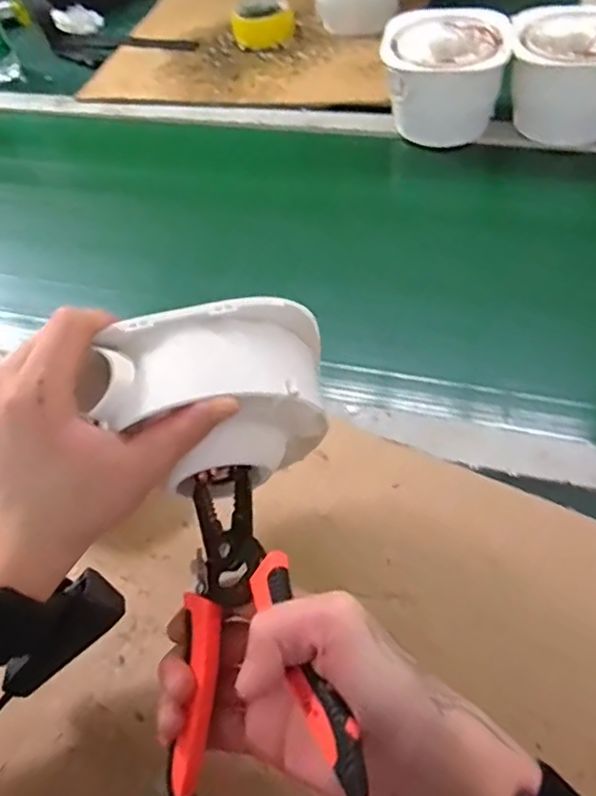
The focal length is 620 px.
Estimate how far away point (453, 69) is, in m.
0.662
